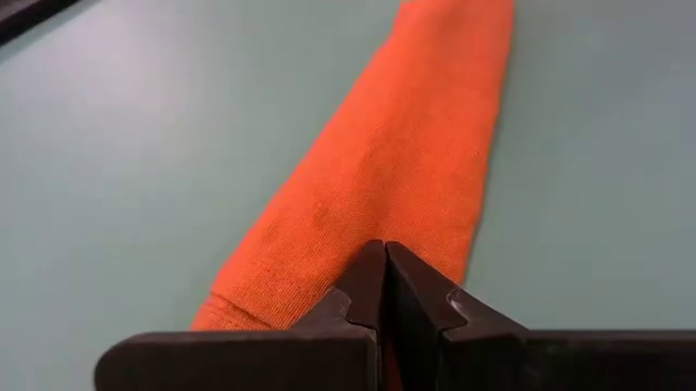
[request] Where in the image can you see the towel?
[reply] (402,163)
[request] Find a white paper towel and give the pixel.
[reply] No white paper towel in view, so I can't say.
[request] Check which of the surface at (445,263) and the surface at (60,335) is farther from the camera.
[reply] the surface at (60,335)
[request] I'd like to know the distance between the surface at (298,278) and the surface at (287,200).
[reply] ~2.7 cm
